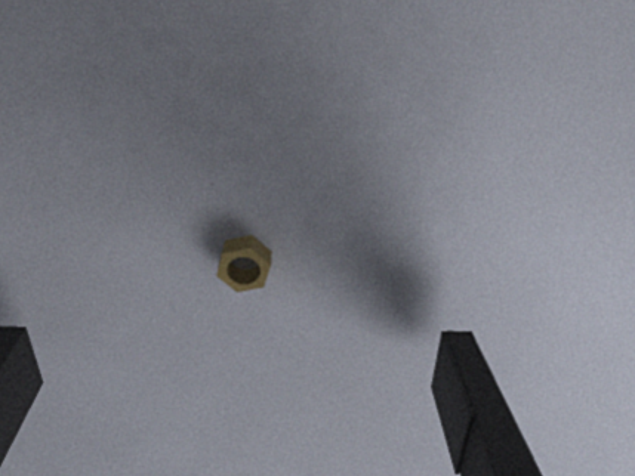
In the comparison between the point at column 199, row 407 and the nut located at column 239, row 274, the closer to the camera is the nut located at column 239, row 274.
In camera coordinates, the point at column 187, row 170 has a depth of 10.2 centimeters.
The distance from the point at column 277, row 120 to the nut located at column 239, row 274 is 3.3 centimeters.
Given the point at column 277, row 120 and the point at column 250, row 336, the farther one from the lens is the point at column 250, row 336.
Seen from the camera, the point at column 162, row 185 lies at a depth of 10.4 centimeters.
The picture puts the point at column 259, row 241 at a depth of 11.1 centimeters.
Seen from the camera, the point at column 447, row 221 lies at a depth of 11.0 centimeters.
